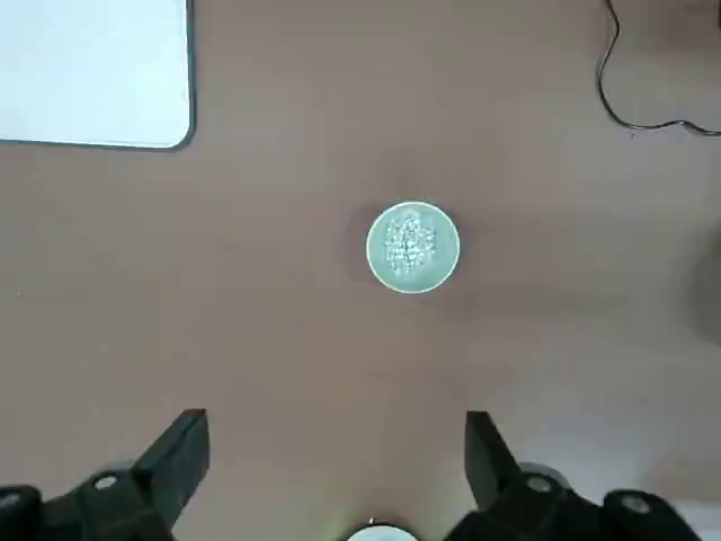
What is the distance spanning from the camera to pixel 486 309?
0.64 meters

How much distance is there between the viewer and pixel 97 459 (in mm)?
712

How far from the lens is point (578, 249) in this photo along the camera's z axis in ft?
2.02

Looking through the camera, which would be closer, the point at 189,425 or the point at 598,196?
the point at 189,425

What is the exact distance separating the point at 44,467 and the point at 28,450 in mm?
38

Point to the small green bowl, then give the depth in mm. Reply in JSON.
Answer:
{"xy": [412, 247], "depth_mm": 612}

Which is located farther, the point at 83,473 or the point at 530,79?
the point at 83,473

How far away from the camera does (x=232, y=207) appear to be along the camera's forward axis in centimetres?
61.5

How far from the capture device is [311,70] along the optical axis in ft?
1.88

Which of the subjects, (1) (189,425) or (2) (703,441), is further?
(2) (703,441)

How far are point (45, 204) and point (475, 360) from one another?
66.5 cm

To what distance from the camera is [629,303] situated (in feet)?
2.07

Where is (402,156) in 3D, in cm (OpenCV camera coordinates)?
(5.5, -16.4, 59.4)

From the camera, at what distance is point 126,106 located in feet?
1.91

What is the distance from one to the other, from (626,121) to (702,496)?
1.987 ft

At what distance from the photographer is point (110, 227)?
0.62 m

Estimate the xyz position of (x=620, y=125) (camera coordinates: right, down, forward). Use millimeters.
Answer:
(343, -201, 577)

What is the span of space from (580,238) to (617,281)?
3.39 inches
